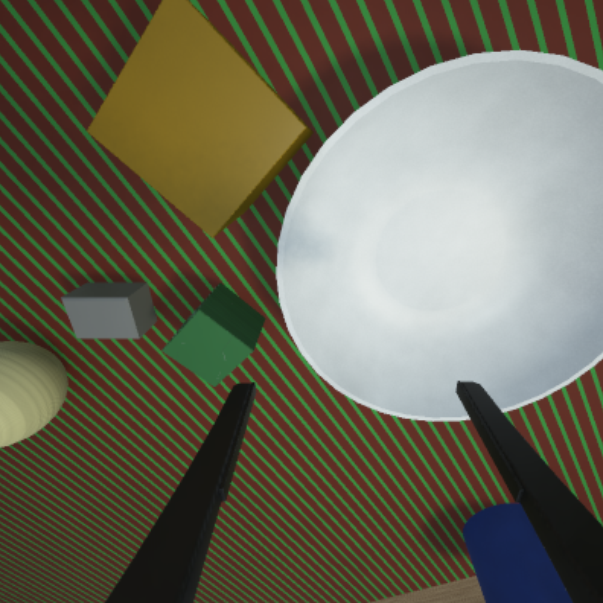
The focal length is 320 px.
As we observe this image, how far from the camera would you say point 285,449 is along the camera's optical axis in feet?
0.908

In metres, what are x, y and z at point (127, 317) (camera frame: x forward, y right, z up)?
(0.197, -0.104, -0.009)

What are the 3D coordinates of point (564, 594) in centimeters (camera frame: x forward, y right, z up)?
(22.9, 19.1, -21.2)

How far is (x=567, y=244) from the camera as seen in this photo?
16.5cm

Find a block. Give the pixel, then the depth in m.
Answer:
(216, 335), 0.182 m

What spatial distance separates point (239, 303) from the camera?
208 millimetres

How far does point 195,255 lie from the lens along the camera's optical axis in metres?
0.202

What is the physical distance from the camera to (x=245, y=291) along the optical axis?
0.693 ft

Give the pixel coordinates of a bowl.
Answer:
(478,233)

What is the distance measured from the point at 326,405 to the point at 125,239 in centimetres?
18.2

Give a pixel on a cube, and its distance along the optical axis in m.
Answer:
(197, 118), 0.115 m

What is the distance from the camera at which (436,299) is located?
0.198 metres

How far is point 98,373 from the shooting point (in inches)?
9.98

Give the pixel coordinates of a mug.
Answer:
(527, 597)

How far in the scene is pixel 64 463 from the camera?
1.002 ft
